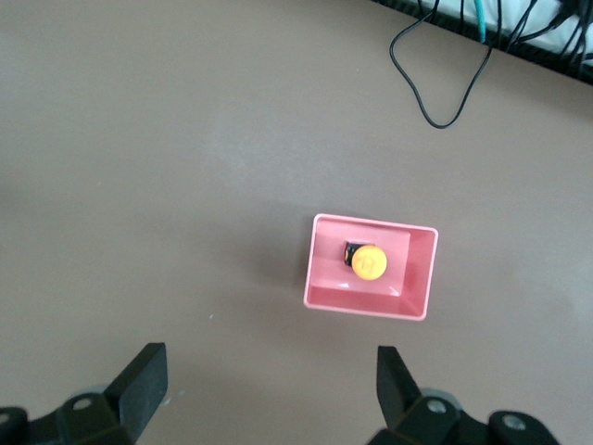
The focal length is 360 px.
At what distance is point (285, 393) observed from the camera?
489 mm

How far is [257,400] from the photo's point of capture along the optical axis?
48.9 centimetres

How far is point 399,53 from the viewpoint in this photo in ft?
1.513

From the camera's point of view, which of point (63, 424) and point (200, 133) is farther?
point (200, 133)

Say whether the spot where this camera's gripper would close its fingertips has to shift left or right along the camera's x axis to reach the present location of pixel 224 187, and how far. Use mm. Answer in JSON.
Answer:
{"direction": "left", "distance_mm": 86}

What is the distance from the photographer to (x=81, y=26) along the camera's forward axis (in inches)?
17.85

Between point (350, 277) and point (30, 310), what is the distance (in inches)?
17.00

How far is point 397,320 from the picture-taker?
19.10 inches

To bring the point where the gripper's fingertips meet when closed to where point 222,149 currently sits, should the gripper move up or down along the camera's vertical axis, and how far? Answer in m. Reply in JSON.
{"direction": "up", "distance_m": 0.156}

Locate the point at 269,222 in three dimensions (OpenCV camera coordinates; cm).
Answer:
(-3.9, -0.1, 47.4)

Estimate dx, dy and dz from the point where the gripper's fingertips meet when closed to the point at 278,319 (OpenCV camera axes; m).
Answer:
(-0.017, 0.069, 0.319)

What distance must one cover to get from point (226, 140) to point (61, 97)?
0.721 ft

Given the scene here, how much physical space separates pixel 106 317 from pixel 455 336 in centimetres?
47.4

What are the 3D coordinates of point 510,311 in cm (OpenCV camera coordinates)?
(28.9, 11.9, 48.6)

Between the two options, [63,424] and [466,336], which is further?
[466,336]

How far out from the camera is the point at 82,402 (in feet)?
0.336

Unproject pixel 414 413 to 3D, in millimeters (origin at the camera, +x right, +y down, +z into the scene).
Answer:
(33, 54, 102)

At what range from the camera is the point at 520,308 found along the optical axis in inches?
19.14

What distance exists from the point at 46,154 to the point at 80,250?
0.132m

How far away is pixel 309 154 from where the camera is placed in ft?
1.536

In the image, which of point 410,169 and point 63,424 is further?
point 410,169

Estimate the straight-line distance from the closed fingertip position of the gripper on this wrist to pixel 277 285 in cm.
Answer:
31.7

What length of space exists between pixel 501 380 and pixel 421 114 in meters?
0.381

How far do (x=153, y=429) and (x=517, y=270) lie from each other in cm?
54.4

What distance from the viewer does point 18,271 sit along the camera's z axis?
1.549 ft
